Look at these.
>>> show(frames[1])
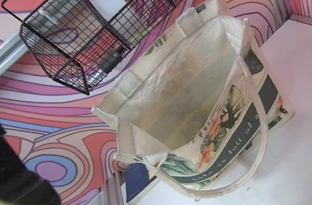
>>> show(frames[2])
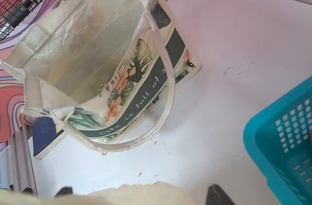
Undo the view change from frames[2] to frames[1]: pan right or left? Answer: Right.
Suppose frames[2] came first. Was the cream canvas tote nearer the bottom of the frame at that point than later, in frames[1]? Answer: No.
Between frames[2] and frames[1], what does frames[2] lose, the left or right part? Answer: Left.
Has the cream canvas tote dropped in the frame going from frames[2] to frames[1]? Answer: Yes.
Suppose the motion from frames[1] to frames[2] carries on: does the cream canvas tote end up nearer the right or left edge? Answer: Left.
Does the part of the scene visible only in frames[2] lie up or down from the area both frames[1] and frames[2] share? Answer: Down.
